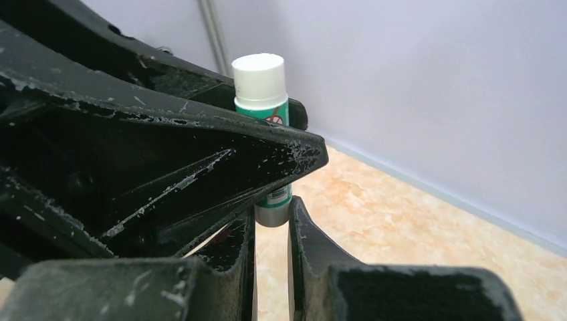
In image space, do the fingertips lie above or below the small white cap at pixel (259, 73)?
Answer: below
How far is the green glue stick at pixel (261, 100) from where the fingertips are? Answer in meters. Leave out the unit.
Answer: 0.065
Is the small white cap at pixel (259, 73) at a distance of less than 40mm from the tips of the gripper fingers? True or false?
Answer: false
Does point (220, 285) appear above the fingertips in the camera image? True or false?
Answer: false
